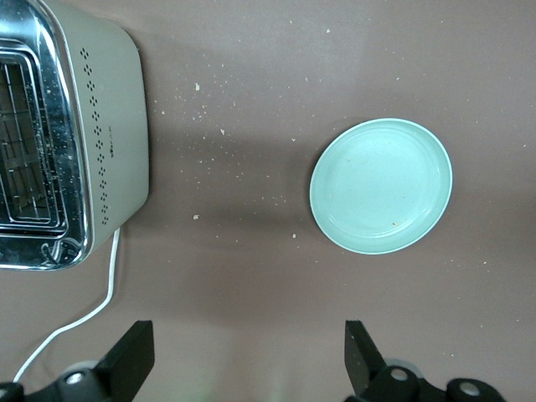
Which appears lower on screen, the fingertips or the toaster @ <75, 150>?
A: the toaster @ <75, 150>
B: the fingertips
B: the fingertips
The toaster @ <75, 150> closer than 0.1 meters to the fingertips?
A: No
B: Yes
A: No
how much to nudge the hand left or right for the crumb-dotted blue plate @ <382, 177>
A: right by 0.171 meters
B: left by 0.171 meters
A: right by 0.171 meters
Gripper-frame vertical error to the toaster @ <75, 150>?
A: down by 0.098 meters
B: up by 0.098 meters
B: up by 0.098 meters
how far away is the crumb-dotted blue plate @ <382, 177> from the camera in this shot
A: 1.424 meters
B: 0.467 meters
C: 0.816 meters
B: 0.467 meters
